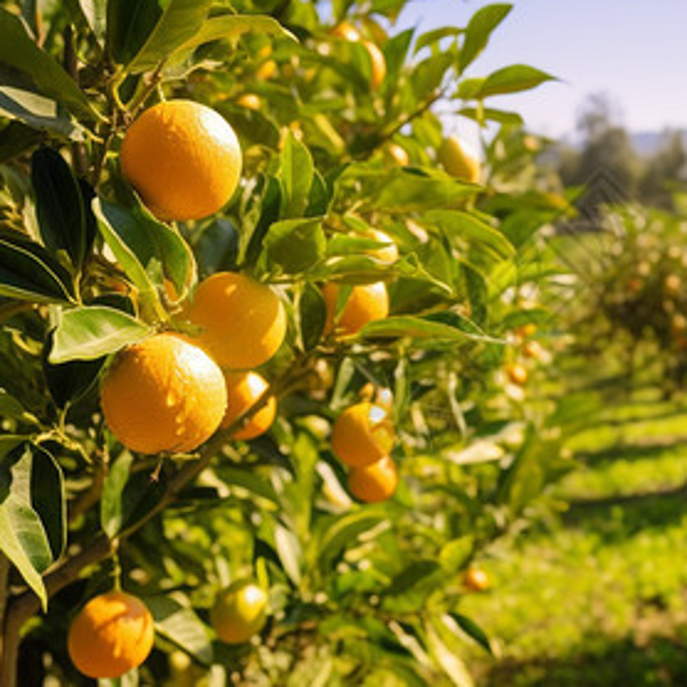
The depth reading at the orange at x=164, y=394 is sixty-six centimetres.
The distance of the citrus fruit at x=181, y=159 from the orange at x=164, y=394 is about fourteen centimetres.
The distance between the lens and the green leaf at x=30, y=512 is sixty-eight centimetres.
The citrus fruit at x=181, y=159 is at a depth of sixty-seven centimetres.
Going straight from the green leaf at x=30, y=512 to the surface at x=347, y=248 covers twenty-five centimetres.
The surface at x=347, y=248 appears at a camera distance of seventy centimetres.
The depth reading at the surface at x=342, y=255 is seventy-one centimetres.
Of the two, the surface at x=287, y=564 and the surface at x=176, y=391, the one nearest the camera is the surface at x=176, y=391.
